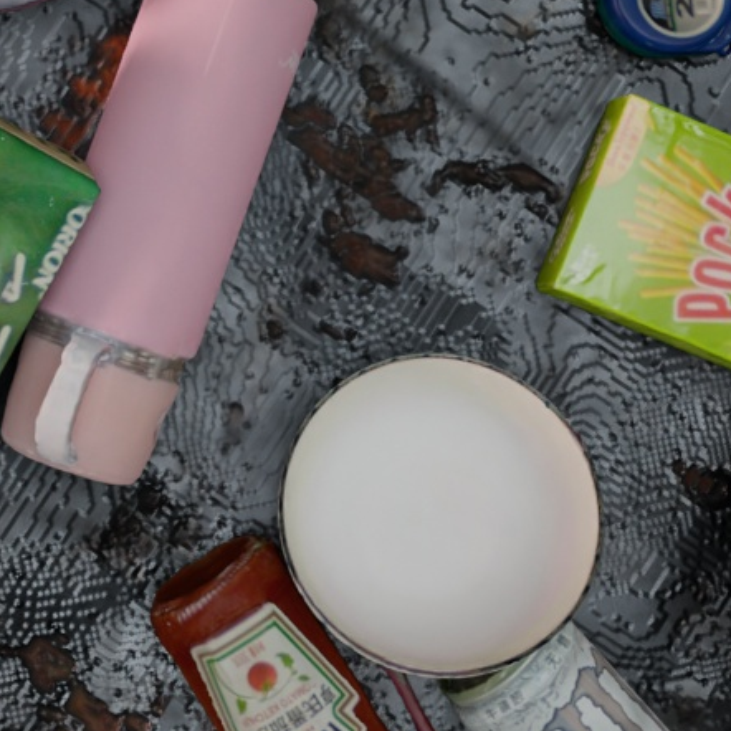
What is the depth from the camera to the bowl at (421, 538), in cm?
57.5
